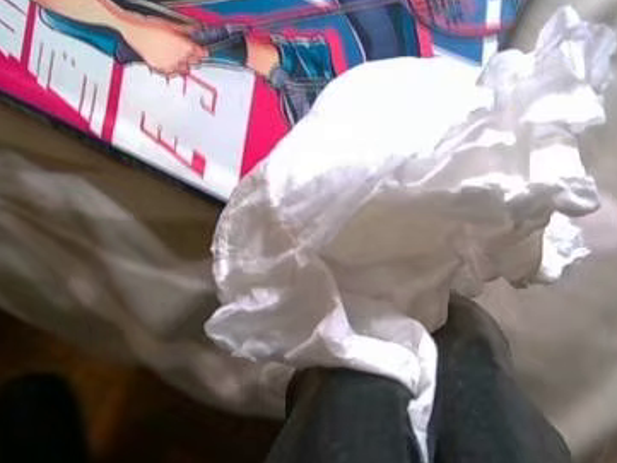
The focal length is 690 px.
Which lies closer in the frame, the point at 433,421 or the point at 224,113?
the point at 433,421

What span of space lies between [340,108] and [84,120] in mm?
167

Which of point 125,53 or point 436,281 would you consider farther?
point 125,53

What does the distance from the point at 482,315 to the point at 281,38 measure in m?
0.158

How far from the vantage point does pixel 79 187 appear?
0.795 ft

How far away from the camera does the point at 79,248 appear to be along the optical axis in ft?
0.814

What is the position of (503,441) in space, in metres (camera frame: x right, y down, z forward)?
(0.017, 0.019, 0.058)

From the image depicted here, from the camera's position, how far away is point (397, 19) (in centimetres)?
22.3

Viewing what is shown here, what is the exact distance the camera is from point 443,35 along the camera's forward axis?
0.221 m

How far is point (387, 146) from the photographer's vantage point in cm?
7.4

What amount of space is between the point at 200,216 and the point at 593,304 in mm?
132

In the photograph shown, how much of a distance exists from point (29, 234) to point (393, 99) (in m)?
0.205

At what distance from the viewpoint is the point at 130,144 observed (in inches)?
8.89

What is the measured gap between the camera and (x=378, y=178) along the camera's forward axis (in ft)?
0.238

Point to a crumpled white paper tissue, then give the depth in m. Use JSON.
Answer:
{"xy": [404, 190], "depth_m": 0.073}

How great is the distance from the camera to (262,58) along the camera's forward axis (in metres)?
0.226

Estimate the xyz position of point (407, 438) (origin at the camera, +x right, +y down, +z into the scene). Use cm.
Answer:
(0.9, 1.9, 6.2)
